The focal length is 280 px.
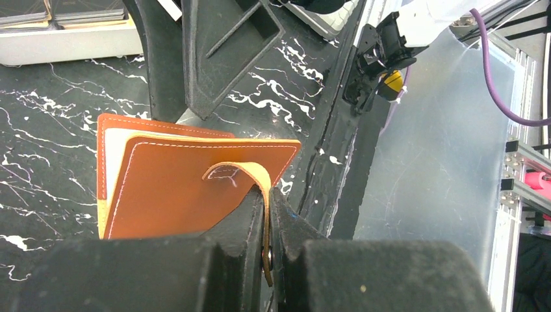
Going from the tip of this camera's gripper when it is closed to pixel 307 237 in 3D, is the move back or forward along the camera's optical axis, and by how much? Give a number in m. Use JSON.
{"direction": "back", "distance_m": 0.070}

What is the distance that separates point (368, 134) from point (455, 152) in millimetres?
256

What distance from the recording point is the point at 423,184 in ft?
2.035

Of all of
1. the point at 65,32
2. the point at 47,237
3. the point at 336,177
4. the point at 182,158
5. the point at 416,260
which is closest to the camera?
the point at 416,260

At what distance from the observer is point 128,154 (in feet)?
0.371

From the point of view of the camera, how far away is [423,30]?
1.454ft

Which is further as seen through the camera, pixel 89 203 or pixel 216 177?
pixel 89 203

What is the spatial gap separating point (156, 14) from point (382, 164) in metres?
0.516

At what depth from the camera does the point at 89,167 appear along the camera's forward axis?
0.410m

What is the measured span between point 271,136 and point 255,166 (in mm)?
379

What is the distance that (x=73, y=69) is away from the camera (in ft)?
1.384

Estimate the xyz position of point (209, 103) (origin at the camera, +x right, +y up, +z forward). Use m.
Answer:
(-0.036, 0.033, 0.165)

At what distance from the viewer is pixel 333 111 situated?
56.9 centimetres

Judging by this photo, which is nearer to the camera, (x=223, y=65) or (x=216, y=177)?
(x=216, y=177)

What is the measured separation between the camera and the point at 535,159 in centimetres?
72.9

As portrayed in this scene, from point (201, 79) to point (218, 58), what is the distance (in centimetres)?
1.8

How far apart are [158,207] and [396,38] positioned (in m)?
0.496

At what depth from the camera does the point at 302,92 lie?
55.2 cm

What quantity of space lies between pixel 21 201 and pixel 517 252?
1.021 m

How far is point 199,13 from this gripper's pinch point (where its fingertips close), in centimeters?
10.9

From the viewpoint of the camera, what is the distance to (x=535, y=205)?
717 mm

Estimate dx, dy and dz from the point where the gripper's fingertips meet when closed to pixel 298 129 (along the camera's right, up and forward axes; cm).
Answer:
(5.6, 7.4, 38.7)

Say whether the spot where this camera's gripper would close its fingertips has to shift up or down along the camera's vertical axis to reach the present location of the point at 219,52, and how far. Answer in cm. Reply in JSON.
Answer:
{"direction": "up", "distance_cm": 8.2}

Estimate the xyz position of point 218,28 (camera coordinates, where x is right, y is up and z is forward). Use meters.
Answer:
(-0.031, 0.079, 0.169)

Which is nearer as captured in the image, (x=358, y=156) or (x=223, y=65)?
(x=223, y=65)

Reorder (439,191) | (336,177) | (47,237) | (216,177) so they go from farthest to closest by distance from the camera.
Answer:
(439,191) → (336,177) → (47,237) → (216,177)

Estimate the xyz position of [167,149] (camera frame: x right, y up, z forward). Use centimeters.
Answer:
(-4.4, 0.4, 12.0)
